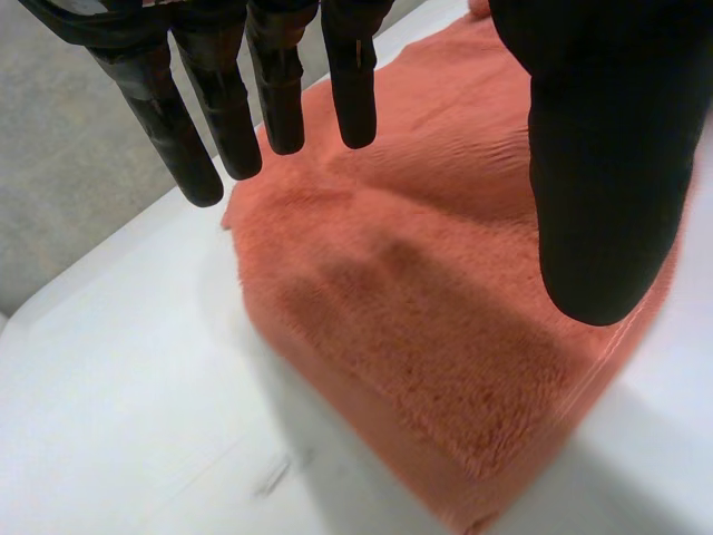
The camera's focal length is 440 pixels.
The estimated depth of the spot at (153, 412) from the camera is 23.0 cm.
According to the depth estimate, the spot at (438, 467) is 13.2 cm from the camera.
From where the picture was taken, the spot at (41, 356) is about 38.9 cm away.
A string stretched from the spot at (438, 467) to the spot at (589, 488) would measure 4.1 cm.
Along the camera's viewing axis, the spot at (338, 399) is 17.1 cm out.
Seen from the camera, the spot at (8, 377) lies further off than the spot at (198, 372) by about 16.1 cm.
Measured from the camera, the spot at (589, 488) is 11.1 cm away.
